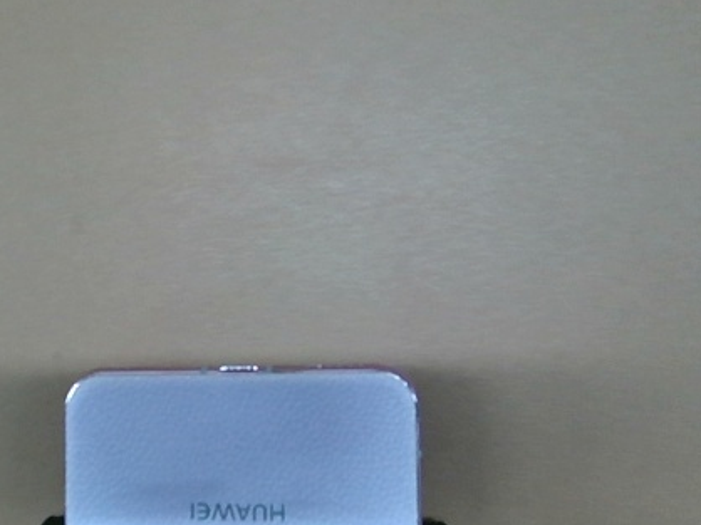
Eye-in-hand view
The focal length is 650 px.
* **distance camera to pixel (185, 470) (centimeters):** 12.6
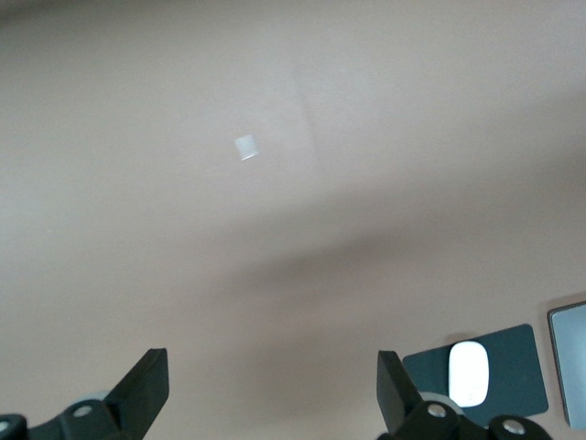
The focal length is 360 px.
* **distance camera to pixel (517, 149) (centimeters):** 49.0
